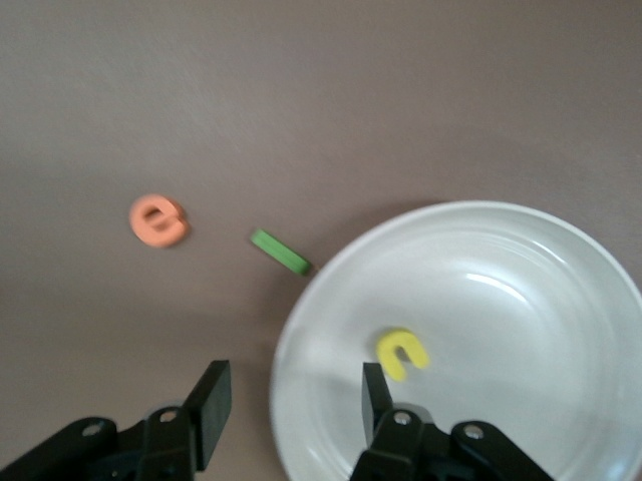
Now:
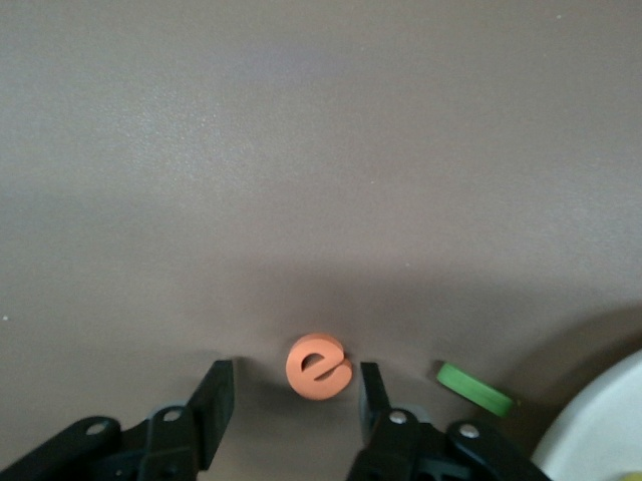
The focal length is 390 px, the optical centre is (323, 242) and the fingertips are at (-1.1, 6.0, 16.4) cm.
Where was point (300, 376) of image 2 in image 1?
[143, 227]
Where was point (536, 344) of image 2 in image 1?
[334, 222]
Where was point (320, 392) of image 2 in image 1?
[160, 241]
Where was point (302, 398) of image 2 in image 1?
[145, 244]
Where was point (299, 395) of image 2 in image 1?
[142, 242]
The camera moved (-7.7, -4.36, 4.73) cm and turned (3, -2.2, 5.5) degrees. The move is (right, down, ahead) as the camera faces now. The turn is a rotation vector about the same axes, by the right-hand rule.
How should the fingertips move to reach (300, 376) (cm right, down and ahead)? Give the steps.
Same point in image 1: (143, 227)
Lens distortion: small
With the camera's turn undone = (143, 227) rotated by (-3, 2.2, -5.5) degrees = (161, 264)
Shift in x = 161 - 300 = -139 px
Pixels from centre = 161 - 323 = -162 px
Depth = (focal length * move right - pixels from centre * move ahead) / shift = (390 * (-7.7) - (-162) * 4.73) / (-139) = (-3003 - (-766.26)) / (-139) = -2236.74 / (-139) = 16.1 cm
Right of the camera = (x - centre x) * depth / focal length = (300 - 323) * 16.1 / 390 = -0.9 cm
Down from the camera = (y - centre y) * depth / focal length = (376 - 242) * 16.1 / 390 = 5.5 cm
Offset = (right, down, depth) - fingertips = (-0.9, 5.5, 16.1) - (-1.1, 6.0, 16.4) = (0.2, -0.5, -0.3) cm
Would the fingertips close on that exact spot? yes
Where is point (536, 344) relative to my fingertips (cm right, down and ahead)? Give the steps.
Same point in image 1: (334, 222)
Lens distortion: small
With the camera's turn undone = (334, 222) rotated by (-3, 2.2, -5.5) degrees = (348, 241)
Shift in x = 348 - 536 = -188 px
Pixels from centre = 348 - 323 = 25 px
Depth = (focal length * move right - pixels from centre * move ahead) / shift = (390 * (-7.7) - 25 * 4.73) / (-188) = (-3003 - 118.25) / (-188) = -3121.25 / (-188) = 16.6 cm
Right of the camera = (x - centre x) * depth / focal length = (536 - 323) * 16.6 / 390 = 9.1 cm
Down from the camera = (y - centre y) * depth / focal length = (344 - 242) * 16.6 / 390 = 4.3 cm
Offset = (right, down, depth) - fingertips = (9.1, 4.3, 16.6) - (-1.1, 6.0, 16.4) = (10.2, -1.7, 0.2) cm
Would the fingertips close on that exact spot? no
